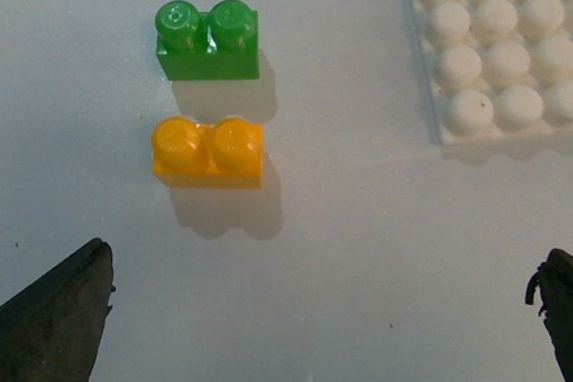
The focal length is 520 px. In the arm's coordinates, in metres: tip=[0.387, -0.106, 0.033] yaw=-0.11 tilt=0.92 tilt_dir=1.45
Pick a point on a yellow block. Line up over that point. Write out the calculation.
Yellow block: pixel (193, 154)
Going straight down, the gripper lands at: (273, 333)
Gap right in the image ≈ -0.047 m
Gap up in the image ≈ 0.087 m
Image right, in the arm's axes = (cos(yaw), sin(yaw)) = (cos(-0.11), sin(-0.11)) = (0.994, -0.110)
Image up, in the arm's axes = (-sin(yaw), cos(yaw)) = (0.110, 0.994)
Move = gap right × image right + gap up × image up = -0.047 × (0.994, -0.110) + 0.087 × (0.110, 0.994) = (-0.037, 0.092) m
New position = tip + move = (0.387, -0.106) + (-0.037, 0.092) = (0.350, -0.014) m
Length of the move = √((-0.037)² + 0.092²) = 0.099 m
Lined up before the move (within 0.02 m)? 0.099 ≥ 0.02, so no
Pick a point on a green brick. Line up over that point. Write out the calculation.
Green brick: pixel (202, 46)
Going straight down, the gripper lands at: (273, 333)
Gap right in the image ≈ -0.048 m
Gap up in the image ≈ 0.160 m
Image right, in the arm's axes = (cos(yaw), sin(yaw)) = (cos(-0.11), sin(-0.11)) = (0.994, -0.110)
Image up, in the arm's axes = (-sin(yaw), cos(yaw)) = (0.110, 0.994)
Move = gap right × image right + gap up × image up = -0.048 × (0.994, -0.110) + 0.160 × (0.110, 0.994) = (-0.030, 0.164) m
New position = tip + move = (0.387, -0.106) + (-0.030, 0.164) = (0.357, 0.058) m
Length of the move = √((-0.030)² + 0.164²) = 0.167 m
Lined up before the move (within 0.02 m)? 0.167 ≥ 0.02, so no
